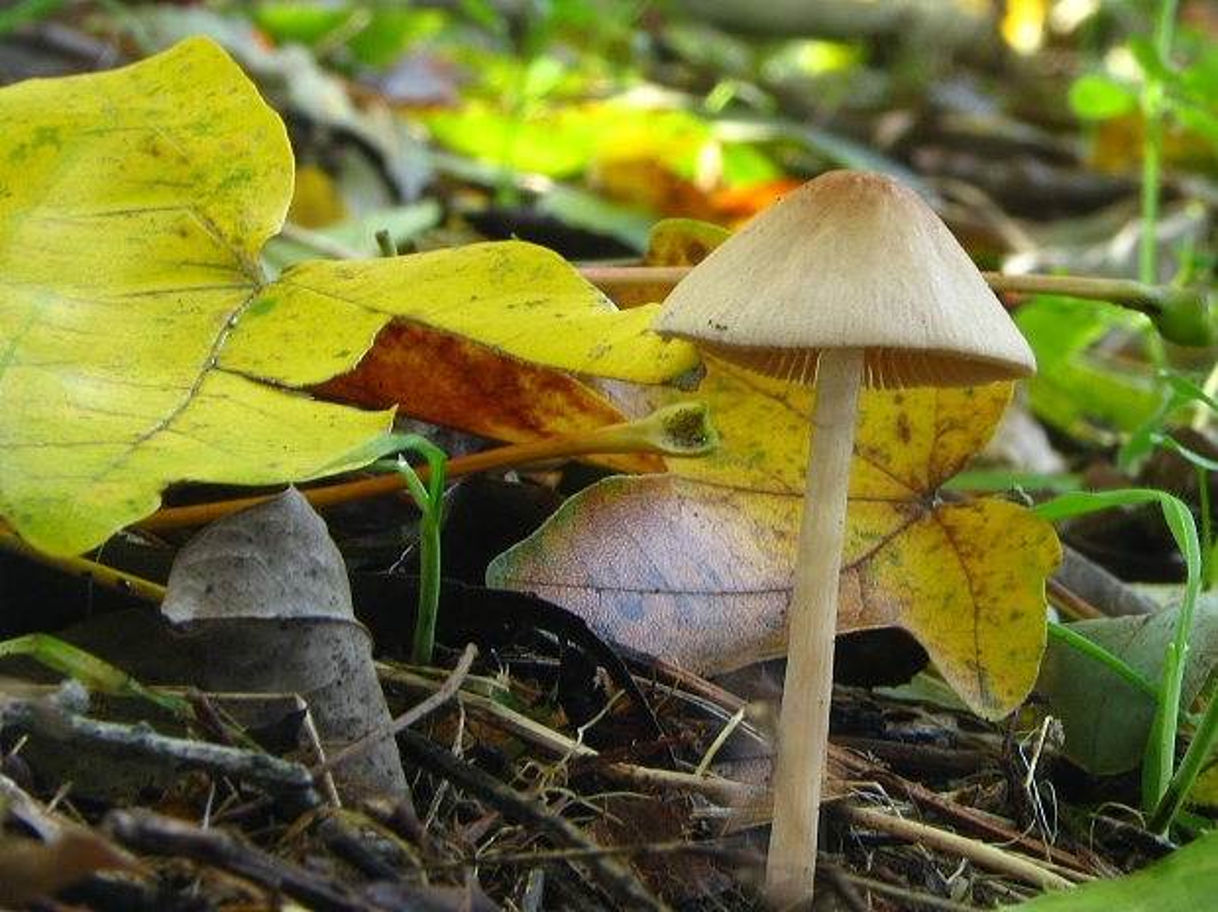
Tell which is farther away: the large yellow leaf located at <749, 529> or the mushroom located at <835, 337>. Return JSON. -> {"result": "large yellow leaf"}
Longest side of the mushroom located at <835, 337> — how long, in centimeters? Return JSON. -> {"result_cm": 7.6}
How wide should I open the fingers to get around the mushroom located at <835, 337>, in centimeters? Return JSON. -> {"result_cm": 3.9}
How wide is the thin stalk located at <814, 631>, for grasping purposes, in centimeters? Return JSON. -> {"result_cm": 0.5}
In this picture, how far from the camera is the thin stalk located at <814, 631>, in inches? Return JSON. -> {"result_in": 8.0}
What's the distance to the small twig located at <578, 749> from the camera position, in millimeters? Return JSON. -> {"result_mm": 209}
